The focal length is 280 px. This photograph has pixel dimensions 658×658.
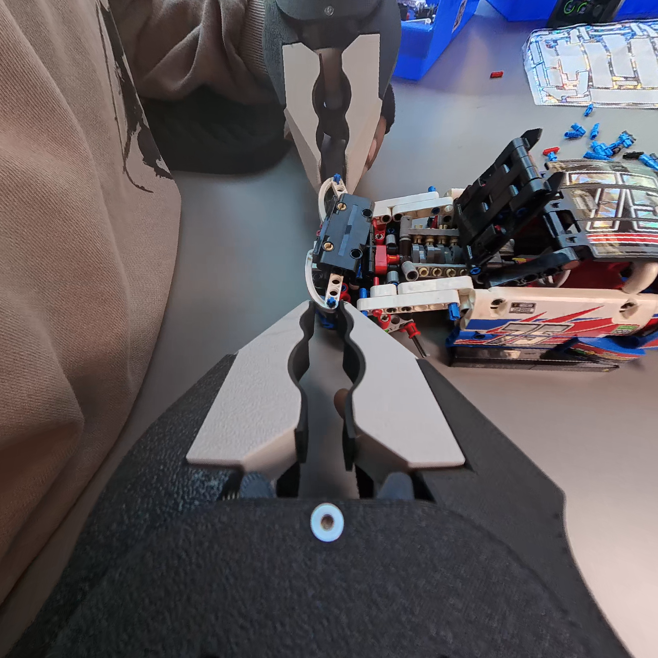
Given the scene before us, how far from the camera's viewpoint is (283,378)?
0.281 ft

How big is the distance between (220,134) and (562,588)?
35.5 centimetres

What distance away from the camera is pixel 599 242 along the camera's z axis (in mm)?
127

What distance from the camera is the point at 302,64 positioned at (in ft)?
0.612

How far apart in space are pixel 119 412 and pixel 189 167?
9.23 inches

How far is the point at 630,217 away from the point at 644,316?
50 mm

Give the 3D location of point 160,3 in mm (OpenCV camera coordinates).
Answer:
(-151, -291, 248)

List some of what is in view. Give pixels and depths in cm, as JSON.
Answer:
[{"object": "black block", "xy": [343, 236], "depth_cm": 15.8}]

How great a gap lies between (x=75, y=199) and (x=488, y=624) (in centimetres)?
19.2

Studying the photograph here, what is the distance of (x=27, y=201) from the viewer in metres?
0.107

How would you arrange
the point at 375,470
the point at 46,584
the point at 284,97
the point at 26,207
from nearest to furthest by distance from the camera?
the point at 375,470, the point at 26,207, the point at 46,584, the point at 284,97

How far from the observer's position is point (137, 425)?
0.532ft

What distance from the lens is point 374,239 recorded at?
188 mm

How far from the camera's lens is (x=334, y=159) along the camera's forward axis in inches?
11.08

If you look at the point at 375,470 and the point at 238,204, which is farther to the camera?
the point at 238,204

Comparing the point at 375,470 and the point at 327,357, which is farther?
the point at 327,357

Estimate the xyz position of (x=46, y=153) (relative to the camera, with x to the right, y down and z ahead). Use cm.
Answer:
(-11.6, -7.2, 11.4)

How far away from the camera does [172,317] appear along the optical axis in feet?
0.646
